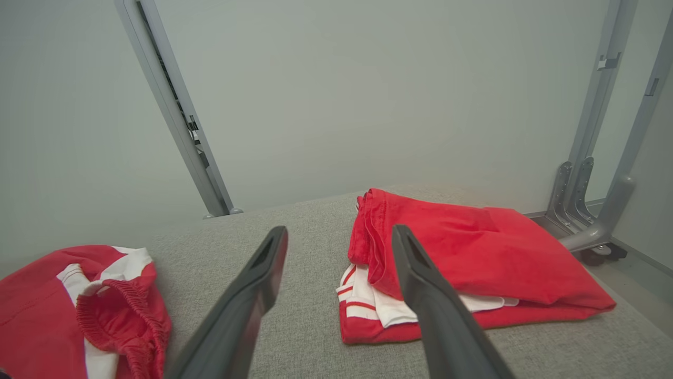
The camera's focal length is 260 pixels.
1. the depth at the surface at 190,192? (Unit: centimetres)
67.8 centimetres.
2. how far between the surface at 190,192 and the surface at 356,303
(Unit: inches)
24.8 inches.
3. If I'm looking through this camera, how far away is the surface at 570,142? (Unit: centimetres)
67.6 centimetres.
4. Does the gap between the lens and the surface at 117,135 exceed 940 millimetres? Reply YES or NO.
NO.
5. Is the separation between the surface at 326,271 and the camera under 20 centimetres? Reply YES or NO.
NO.
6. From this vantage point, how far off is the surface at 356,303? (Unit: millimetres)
203 millimetres.
